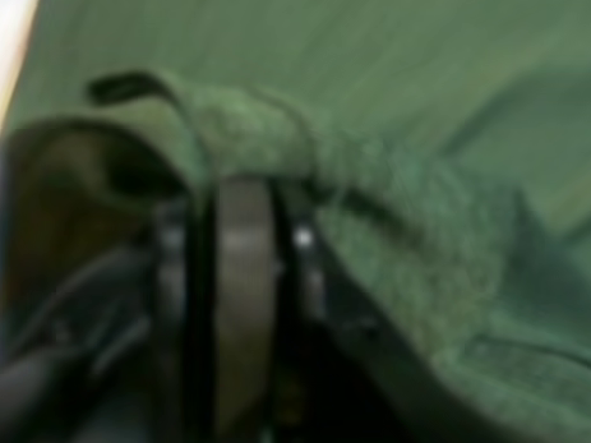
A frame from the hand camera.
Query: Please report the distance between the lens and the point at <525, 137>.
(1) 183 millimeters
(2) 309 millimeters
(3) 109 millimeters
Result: 2
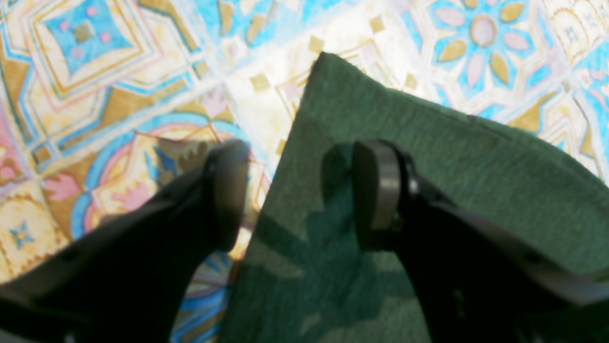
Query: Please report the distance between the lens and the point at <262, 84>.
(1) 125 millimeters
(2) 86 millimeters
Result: 1
